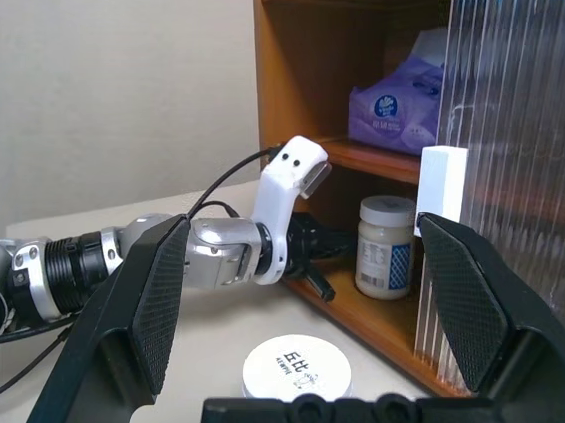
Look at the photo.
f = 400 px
point column 360, row 344-point column 46, row 182 closer to camera:
Point column 360, row 344.
point column 107, row 392 camera range:
6.7 centimeters.
shallower of point column 469, row 81 and point column 114, row 80:
Point column 469, row 81.
depth reading for point column 300, row 53:
37.9 centimeters.
measured depth of point column 30, row 322:
27.4 centimeters.
point column 46, row 182 distance from point column 300, row 53:
70.3 centimeters.
